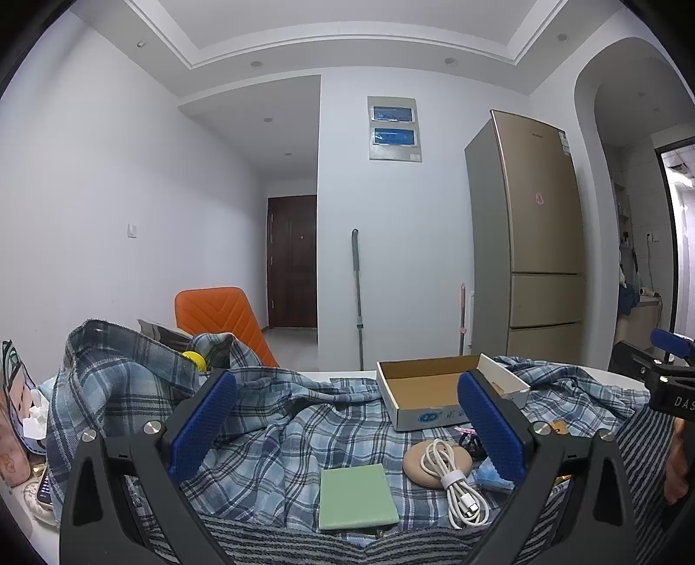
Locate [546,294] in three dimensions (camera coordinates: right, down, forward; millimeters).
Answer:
(939, 8, 1006)

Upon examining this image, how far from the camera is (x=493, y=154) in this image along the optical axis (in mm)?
1059

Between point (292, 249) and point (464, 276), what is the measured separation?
313.6 centimetres

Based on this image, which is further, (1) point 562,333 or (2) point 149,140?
(2) point 149,140

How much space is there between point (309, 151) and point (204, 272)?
1968mm

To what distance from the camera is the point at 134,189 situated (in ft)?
4.285

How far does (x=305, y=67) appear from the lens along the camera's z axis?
1.422 m

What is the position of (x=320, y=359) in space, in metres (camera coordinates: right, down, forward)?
(-0.164, 0.404, 1.590)

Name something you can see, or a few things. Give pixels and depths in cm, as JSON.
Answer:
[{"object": "cardboard box", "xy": [435, 391], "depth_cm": 45.6}, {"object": "plaid cloth", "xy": [269, 417], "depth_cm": 35.7}]

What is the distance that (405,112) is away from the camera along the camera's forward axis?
1449mm

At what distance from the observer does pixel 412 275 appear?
5.052 feet

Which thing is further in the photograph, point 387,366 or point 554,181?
point 554,181

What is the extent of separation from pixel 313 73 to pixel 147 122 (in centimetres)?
129.4

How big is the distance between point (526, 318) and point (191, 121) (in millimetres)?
2966

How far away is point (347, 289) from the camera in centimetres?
156.0

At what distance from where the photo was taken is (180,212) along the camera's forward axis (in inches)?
76.21

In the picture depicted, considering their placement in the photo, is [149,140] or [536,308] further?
[149,140]

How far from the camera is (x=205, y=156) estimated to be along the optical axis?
2188mm
